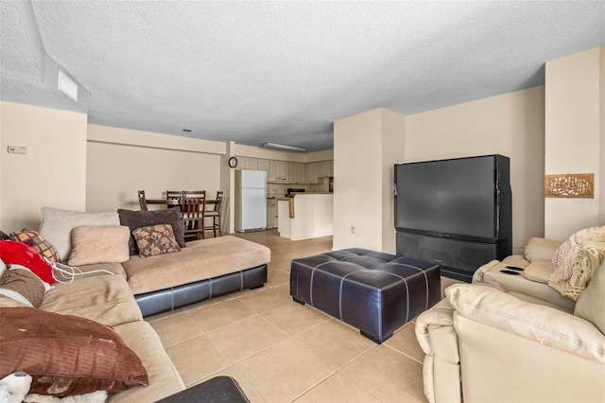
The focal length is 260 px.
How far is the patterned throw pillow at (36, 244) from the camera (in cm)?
192.6
